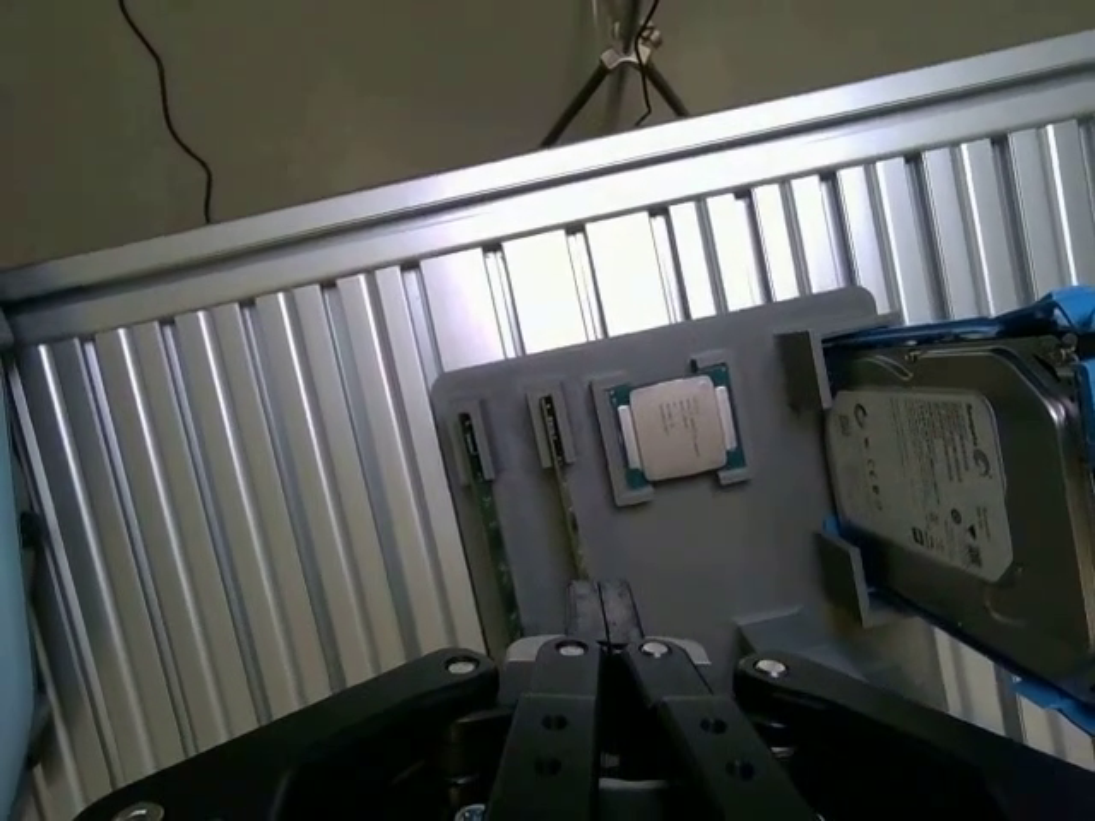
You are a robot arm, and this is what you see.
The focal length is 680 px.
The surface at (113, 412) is 0.00 m above the work surface.
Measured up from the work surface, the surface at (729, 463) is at 0.02 m.
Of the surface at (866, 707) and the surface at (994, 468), the surface at (994, 468) is lower.
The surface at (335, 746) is 0.24 m above the work surface.
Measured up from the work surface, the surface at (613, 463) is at 0.02 m.
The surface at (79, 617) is 0.00 m above the work surface.
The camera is 0.32 m above the work surface.
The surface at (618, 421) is 0.02 m above the work surface.
